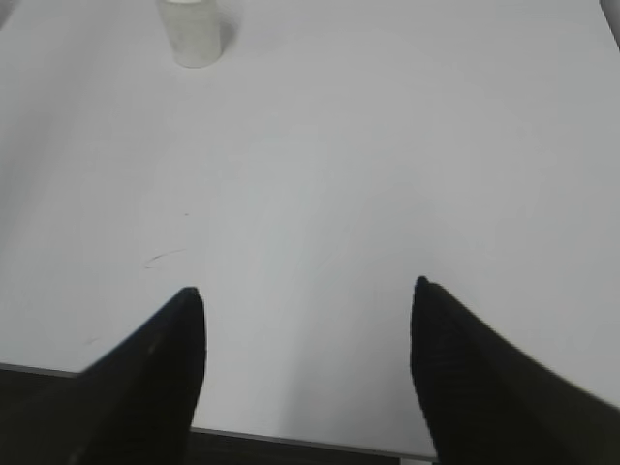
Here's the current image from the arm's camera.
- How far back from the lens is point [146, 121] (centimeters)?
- The camera is 46.5 cm from point [146, 121].
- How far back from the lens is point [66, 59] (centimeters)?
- The camera is 51.4 cm from point [66, 59].
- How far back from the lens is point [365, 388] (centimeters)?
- The camera is 32.4 cm from point [365, 388].
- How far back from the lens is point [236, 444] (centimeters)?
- The camera is 30.4 cm from point [236, 444].
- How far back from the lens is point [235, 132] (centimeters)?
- The camera is 45.7 cm from point [235, 132].
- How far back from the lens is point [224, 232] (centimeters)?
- The camera is 39.4 cm from point [224, 232].
